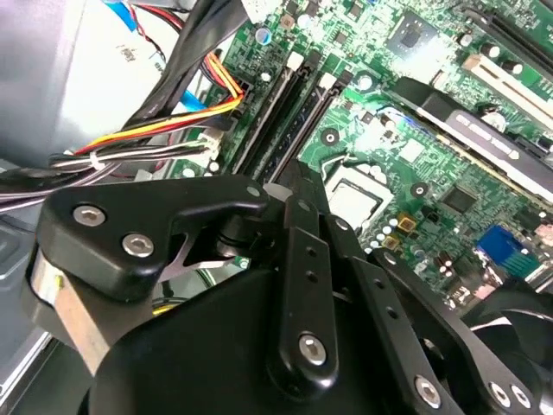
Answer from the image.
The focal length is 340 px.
Measured from the camera, pixel column 526, row 78 is 197 mm away.
The depth of pixel column 518, row 26 is 183 mm.
From the lens, pixel column 139, row 202 is about 86 mm away.
For pixel column 59, row 175 versus pixel column 107, row 22, closer to the camera is pixel column 59, row 175.
Of pixel column 78, row 381 and pixel column 200, row 309, the camera is farther from pixel column 78, row 381.
A straight line from pixel column 200, row 309 to pixel column 107, row 22 would be 210 mm long.
